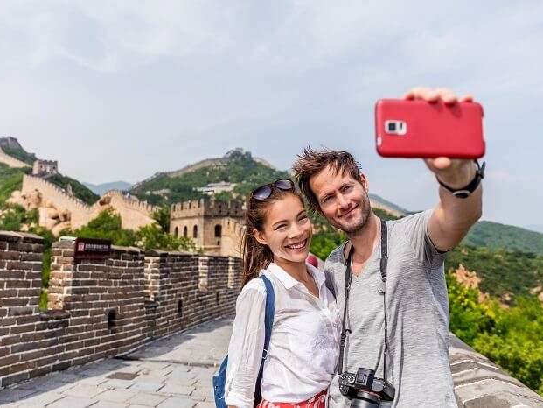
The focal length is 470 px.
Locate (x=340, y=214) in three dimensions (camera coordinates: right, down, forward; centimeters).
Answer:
(29, 5, 202)

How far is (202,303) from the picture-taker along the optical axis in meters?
11.3

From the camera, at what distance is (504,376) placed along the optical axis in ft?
10.6

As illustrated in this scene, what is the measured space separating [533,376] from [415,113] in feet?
18.2

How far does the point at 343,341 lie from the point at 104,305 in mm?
5542

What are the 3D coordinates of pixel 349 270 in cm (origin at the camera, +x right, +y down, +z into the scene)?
(33, 29, 204)

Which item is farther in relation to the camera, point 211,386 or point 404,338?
point 211,386

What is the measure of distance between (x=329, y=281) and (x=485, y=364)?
1959mm

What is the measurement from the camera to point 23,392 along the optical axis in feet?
15.5

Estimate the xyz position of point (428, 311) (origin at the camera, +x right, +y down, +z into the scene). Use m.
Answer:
(0.59, 0.40, 1.79)

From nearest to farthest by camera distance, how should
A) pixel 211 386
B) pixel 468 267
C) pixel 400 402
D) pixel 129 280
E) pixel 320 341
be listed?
pixel 400 402, pixel 320 341, pixel 211 386, pixel 129 280, pixel 468 267

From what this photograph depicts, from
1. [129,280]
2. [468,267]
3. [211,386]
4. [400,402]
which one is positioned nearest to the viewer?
[400,402]

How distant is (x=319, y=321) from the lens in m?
2.08

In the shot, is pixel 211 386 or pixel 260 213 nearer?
pixel 260 213

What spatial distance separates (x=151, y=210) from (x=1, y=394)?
4297 centimetres

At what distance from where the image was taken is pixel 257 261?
237 cm

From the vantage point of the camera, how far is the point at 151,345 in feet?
26.0

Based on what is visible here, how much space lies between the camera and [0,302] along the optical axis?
188 inches

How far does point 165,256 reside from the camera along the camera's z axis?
8866mm

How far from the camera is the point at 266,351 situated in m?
2.01

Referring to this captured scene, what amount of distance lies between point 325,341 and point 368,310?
33cm

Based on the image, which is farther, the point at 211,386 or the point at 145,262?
the point at 145,262

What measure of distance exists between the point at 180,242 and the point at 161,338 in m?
24.1
